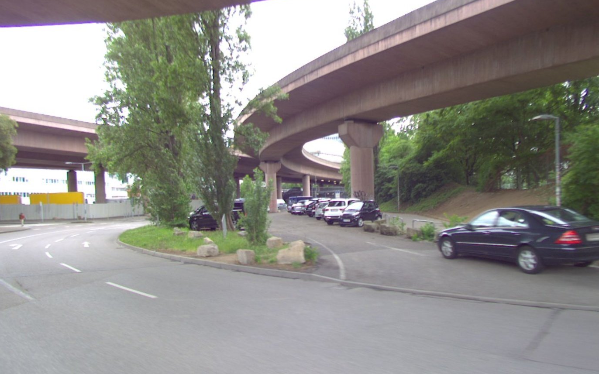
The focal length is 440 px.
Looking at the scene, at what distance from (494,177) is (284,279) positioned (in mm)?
24529

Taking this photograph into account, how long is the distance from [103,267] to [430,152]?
128 feet

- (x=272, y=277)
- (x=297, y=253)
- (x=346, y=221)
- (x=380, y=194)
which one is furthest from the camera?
(x=380, y=194)

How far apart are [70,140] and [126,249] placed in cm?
5277

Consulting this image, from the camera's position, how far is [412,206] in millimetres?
43629

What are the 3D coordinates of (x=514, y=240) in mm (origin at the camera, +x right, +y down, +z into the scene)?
(4868, 1192, 9975)

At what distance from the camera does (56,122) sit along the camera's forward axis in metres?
60.5

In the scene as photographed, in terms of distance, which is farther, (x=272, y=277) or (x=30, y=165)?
(x=30, y=165)

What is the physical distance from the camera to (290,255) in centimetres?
1280

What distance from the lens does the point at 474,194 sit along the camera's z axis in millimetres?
33952

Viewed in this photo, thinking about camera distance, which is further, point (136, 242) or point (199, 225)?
point (199, 225)

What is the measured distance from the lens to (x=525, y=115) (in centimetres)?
3172

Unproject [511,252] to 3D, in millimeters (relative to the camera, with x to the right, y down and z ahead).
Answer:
(4835, 1469, 10028)

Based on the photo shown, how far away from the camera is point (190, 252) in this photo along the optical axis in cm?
1741

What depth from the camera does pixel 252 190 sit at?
1810cm

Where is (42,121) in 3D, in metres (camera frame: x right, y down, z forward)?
(-34.96, -8.65, 58.79)

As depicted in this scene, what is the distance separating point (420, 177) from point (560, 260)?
115ft

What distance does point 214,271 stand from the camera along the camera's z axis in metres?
12.6

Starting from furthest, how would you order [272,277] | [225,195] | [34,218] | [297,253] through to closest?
[34,218] > [225,195] > [297,253] > [272,277]

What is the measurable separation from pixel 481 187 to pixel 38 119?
55.6 metres

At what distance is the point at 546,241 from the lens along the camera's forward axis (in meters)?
9.24

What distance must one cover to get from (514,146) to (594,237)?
2842 cm

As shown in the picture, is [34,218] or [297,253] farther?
[34,218]
